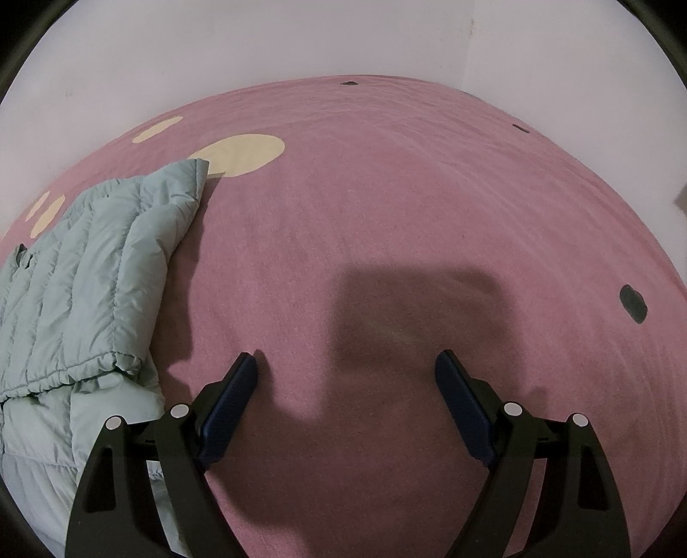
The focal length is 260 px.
In this photo, does the spot at (232, 350) lie less than 180 millimetres from the point the shot was taken from? Reply YES or NO.
Answer:
YES
Can you tell how far the spot at (463, 382) is from the camera? A rough figure will do. Spell it out.
Answer:
eighty millimetres
From where this photo was taken, how far away is the spot at (530, 128)? A rough figure will do. Spell it out.
Answer:
three hundred fifty-five millimetres
